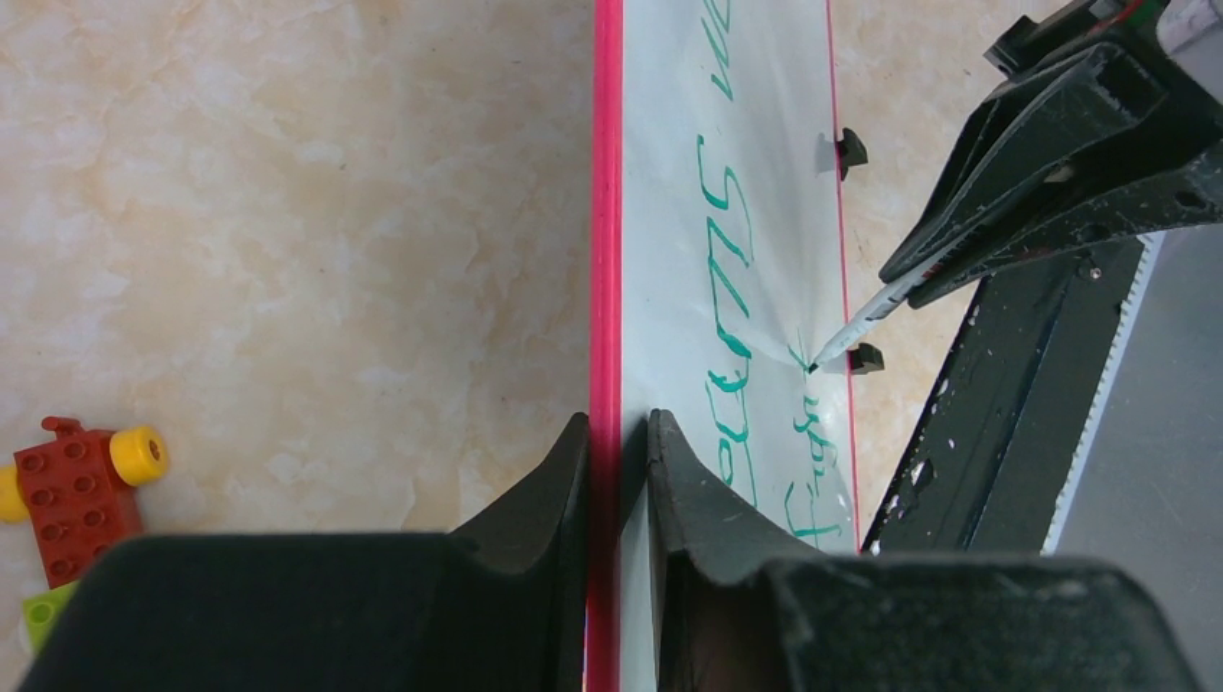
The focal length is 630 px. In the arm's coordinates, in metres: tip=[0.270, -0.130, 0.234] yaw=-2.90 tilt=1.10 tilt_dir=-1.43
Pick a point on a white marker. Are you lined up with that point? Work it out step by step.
White marker: at (889, 296)
Spot straight below the gripper: (622, 426)
Offset right in the picture ≈ 0.133 m
Offset up in the picture ≈ 0.066 m
Picture right, in the arm's axes = (cos(yaw), sin(yaw)) = (cos(-2.90), sin(-2.90)) = (-0.971, -0.239)
Picture up, in the arm's axes = (-sin(yaw), cos(yaw)) = (0.239, -0.971)
Move = offset right × picture right + offset up × picture up = 0.133 × (-0.971, -0.239) + 0.066 × (0.239, -0.971) = (-0.113, -0.096) m
Goal = tip + move = (0.270, -0.130) + (-0.113, -0.096) = (0.157, -0.226) m
Distance to move = √((-0.113)² + (-0.096)²) = 0.148 m
Lined up (within 0.02 m)? 0.148 ≥ 0.02, so no
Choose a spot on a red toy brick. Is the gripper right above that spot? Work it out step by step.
Red toy brick: at (78, 496)
Spot straight below the gripper: (622, 426)
Offset right in the picture ≈ -0.210 m
Offset up in the picture ≈ -0.020 m
Picture right, in the arm's axes = (cos(yaw), sin(yaw)) = (cos(-2.90), sin(-2.90)) = (-0.971, -0.239)
Picture up, in the arm's axes = (-sin(yaw), cos(yaw)) = (0.239, -0.971)
Move = offset right × picture right + offset up × picture up = -0.210 × (-0.971, -0.239) + (-0.020) × (0.239, -0.971) = (0.199, 0.070) m
Goal = tip + move = (0.270, -0.130) + (0.199, 0.070) = (0.469, -0.060) m
Distance to move = √(0.199² + 0.070²) = 0.211 m
Lined up (within 0.02 m)? 0.211 ≥ 0.02, so no
